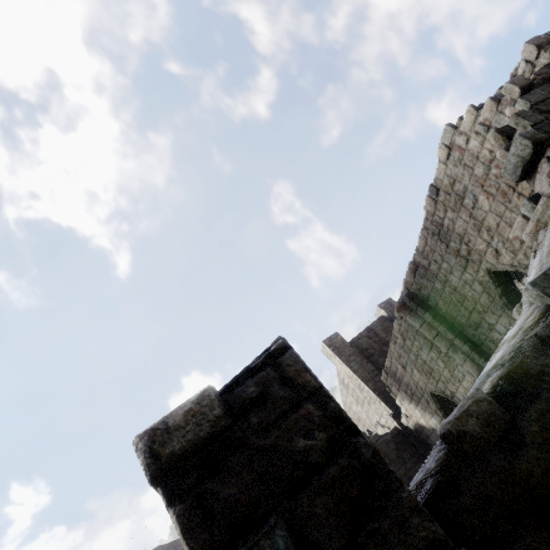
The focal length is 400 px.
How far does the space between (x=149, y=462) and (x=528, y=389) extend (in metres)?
3.18

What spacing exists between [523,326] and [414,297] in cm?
1184

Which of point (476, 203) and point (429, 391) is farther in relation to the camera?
point (429, 391)

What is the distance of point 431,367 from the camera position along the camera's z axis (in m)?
17.2

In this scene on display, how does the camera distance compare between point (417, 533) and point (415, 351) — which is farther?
point (415, 351)

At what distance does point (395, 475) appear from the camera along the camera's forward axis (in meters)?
2.75

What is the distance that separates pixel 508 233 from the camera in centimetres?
1080

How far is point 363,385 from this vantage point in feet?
80.1

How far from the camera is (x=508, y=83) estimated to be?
7.43 m

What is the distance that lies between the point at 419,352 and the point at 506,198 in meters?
9.01

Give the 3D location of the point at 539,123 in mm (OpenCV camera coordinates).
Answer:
(4588, -2627, 6489)

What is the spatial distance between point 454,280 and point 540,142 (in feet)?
26.5

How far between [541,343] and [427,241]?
1057 cm

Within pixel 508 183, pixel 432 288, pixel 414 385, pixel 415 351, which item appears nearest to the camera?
pixel 508 183

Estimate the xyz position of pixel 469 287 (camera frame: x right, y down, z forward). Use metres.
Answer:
(6.60, 0.41, 13.11)

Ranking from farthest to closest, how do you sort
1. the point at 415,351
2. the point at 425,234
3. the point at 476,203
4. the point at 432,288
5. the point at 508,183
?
1. the point at 415,351
2. the point at 432,288
3. the point at 425,234
4. the point at 476,203
5. the point at 508,183

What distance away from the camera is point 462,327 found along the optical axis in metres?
14.3

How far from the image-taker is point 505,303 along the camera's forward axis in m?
12.1

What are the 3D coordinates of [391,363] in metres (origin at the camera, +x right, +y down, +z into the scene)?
(5.94, 4.45, 19.99)

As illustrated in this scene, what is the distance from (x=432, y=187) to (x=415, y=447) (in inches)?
617

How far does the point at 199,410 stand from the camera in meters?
3.09

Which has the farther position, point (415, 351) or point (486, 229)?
point (415, 351)

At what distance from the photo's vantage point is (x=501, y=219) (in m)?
10.8
